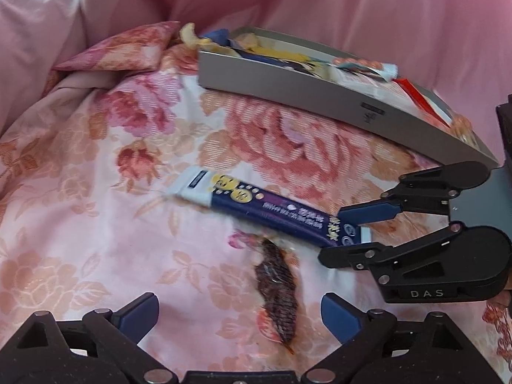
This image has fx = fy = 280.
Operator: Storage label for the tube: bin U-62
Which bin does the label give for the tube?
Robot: The label says the tube goes in bin U-62.
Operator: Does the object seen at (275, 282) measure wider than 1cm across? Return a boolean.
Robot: True
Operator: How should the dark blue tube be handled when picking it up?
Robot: Grip it gently around the middle so its contents aren't squeezed out.
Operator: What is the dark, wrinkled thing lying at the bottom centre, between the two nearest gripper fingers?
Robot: A dark brown, wrinkled, elongated object
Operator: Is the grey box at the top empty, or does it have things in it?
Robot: It has things in it
